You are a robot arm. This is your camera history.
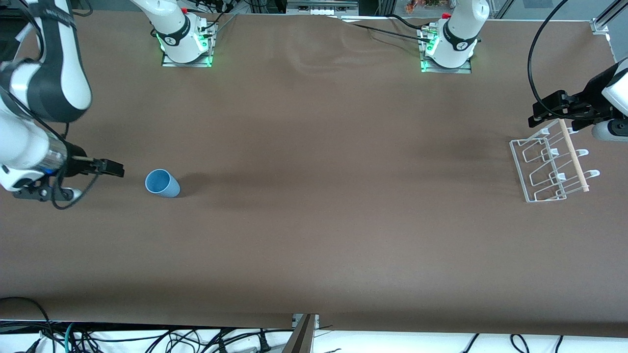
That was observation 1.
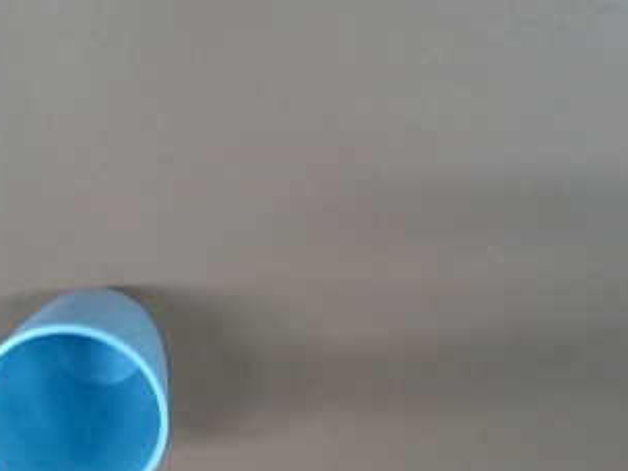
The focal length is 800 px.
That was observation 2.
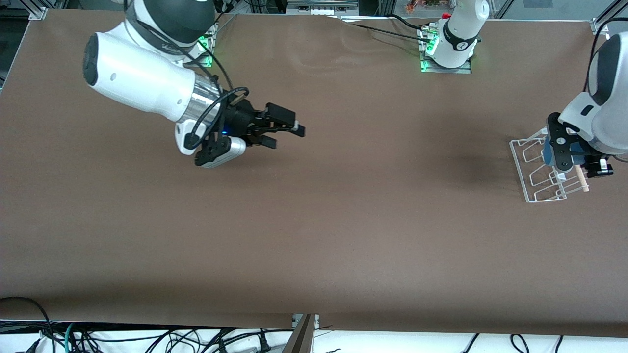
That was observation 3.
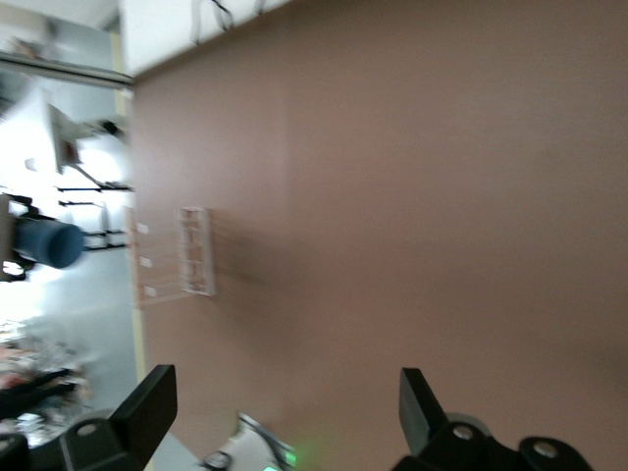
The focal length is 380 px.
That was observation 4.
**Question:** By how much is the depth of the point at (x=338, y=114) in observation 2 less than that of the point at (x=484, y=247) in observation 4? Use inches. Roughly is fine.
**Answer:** 5

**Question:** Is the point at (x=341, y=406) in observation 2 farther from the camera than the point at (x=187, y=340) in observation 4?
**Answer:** No

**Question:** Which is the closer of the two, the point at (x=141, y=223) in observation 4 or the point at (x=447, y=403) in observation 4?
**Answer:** point at (x=447, y=403) in observation 4

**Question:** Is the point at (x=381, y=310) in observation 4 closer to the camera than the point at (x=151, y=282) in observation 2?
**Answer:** No

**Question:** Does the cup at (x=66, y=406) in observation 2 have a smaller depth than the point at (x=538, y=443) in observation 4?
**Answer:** No

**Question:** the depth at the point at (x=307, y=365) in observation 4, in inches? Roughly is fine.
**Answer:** 31

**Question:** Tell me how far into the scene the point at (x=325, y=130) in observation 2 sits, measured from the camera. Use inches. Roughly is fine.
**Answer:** 15

